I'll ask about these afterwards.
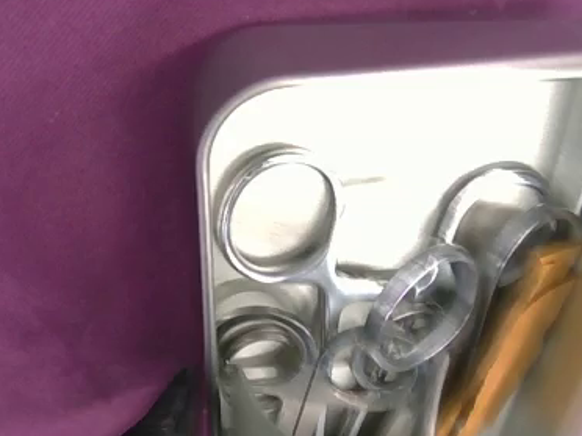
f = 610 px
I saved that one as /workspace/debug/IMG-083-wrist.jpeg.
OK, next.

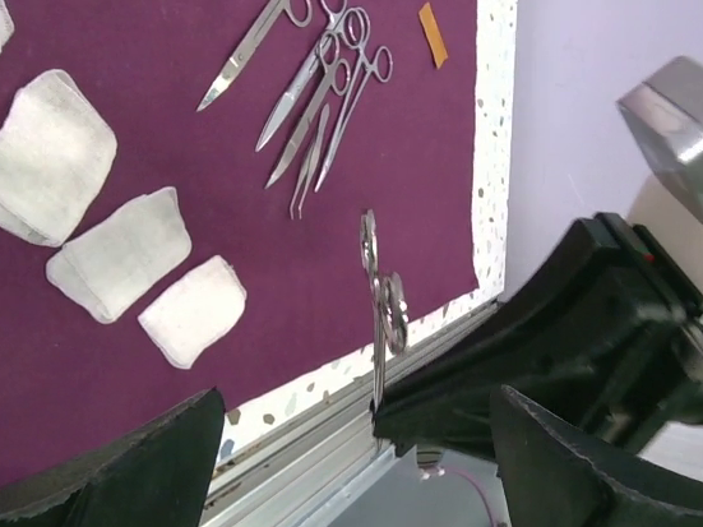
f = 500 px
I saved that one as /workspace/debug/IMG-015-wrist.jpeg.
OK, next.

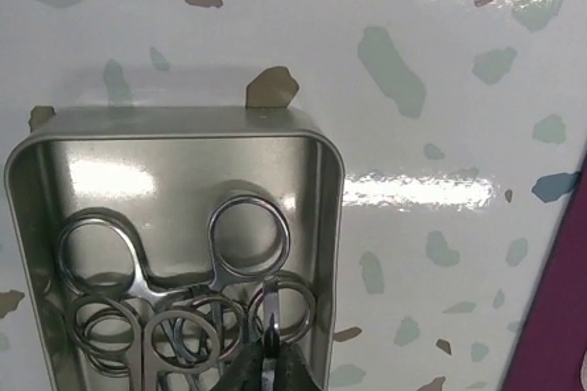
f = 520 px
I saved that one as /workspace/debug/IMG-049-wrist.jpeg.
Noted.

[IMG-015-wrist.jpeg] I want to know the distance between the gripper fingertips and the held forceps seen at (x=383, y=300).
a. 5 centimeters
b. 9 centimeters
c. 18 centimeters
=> a. 5 centimeters
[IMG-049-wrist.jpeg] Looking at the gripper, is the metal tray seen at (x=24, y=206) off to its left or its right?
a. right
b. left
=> b. left
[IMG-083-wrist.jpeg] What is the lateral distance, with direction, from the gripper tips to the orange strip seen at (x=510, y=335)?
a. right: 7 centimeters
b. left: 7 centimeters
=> a. right: 7 centimeters
